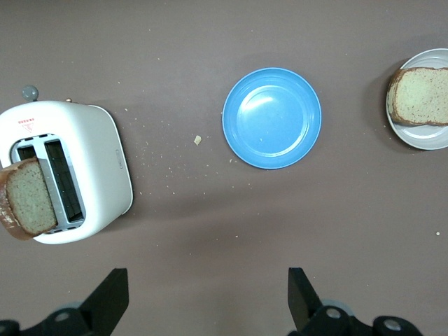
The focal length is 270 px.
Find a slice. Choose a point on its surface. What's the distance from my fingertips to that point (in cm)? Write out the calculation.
Where the fingertips would meet: pixel (209, 273), depth ≈ 16.4 cm
Slice: pixel (26, 211), depth ≈ 36.7 cm
Forward = object depth - fingertip depth = 36.7 - 16.4 = 20.3 cm
Right of the fingertips ≈ -26.2 cm
Down from the fingertips ≈ -0.6 cm
Straight-line distance = √(forward² + right² + down²) = √(20.3² + (-26.2)² + (-0.6)²) = 33.1 cm
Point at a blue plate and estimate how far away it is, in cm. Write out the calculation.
Location: (271, 113)
Edge pixels: (271, 68), (271, 168)
Apparent size = 168 - 68 = 100 px
True size ≈ 19.8 cm
Distance = focal length × true size / apparent size = 270 × 19.8 / 100 = 53.5 cm
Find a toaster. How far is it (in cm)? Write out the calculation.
Location: (72, 136)
Edge pixels: (46, 100), (83, 238)
Apparent size = √((83 - 46)² + (238 - 100)²) = 143 px
True size ≈ 21.4 cm
Distance = focal length × true size / apparent size = 270 × 21.4 / 143 = 40.4 cm
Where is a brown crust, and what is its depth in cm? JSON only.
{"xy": [8, 220], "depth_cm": 34.4}
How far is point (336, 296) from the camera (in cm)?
62.2
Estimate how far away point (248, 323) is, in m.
0.628
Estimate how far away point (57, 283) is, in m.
0.605
